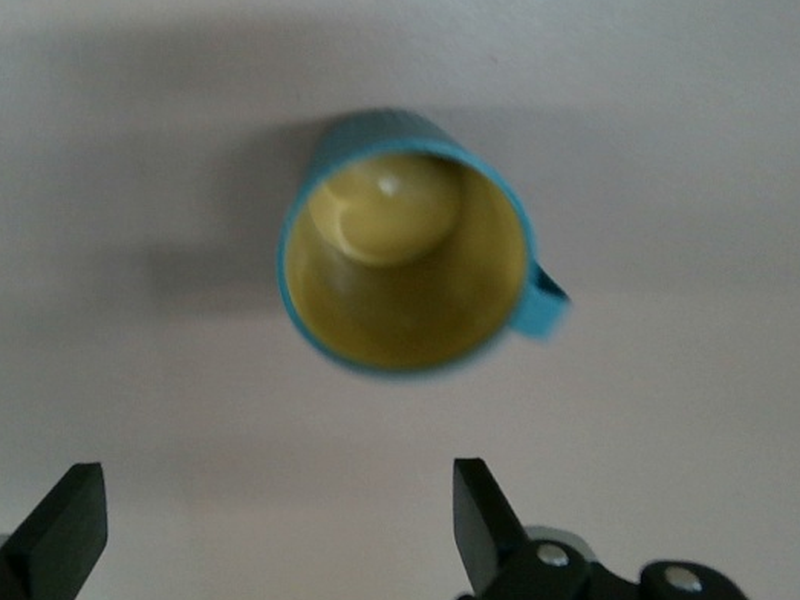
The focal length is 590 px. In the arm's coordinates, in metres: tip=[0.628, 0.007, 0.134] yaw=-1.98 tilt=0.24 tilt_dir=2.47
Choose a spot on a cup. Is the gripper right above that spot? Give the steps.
Cup: at (409, 268)
Where the gripper would land: (310, 284)
Offset right in the picture ≈ 0.046 m
Offset up in the picture ≈ 0.014 m
Picture right, in the arm's axes = (cos(yaw), sin(yaw)) = (cos(-1.98), sin(-1.98)) = (-0.398, -0.917)
Picture up, in the arm's axes = (-sin(yaw), cos(yaw)) = (0.917, -0.398)
Move = offset right · picture right + offset up · picture up = 0.046 · (-0.398, -0.917) + 0.014 · (0.917, -0.398) = (-0.005, -0.048) m
Goal = tip + move = (0.628, 0.007) + (-0.005, -0.048) = (0.623, -0.041) m
Length of the move = √((-0.005)² + (-0.048)²) = 0.048 m
Lined up (within 0.02 m)? 0.048 ≥ 0.02, so no
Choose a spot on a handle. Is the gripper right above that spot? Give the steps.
Handle: at (545, 305)
Where the gripper would land: (310, 284)
Offset right in the picture ≈ 0.091 m
Offset up in the picture ≈ 0.019 m, ignoring height (the point only appears below the landing spot because of the viewpoint)
Picture right, in the arm's axes = (cos(yaw), sin(yaw)) = (cos(-1.98), sin(-1.98)) = (-0.398, -0.917)
Picture up, in the arm's axes = (-sin(yaw), cos(yaw)) = (0.917, -0.398)
Move = offset right · picture right + offset up · picture up = 0.091 · (-0.398, -0.917) + 0.019 · (0.917, -0.398) = (-0.019, -0.091) m
Goal = tip + move = (0.628, 0.007) + (-0.019, -0.091) = (0.609, -0.084) m
Length of the move = √((-0.019)² + (-0.091)²) = 0.093 m
Lined up (within 0.02 m)? 0.093 ≥ 0.02, so no
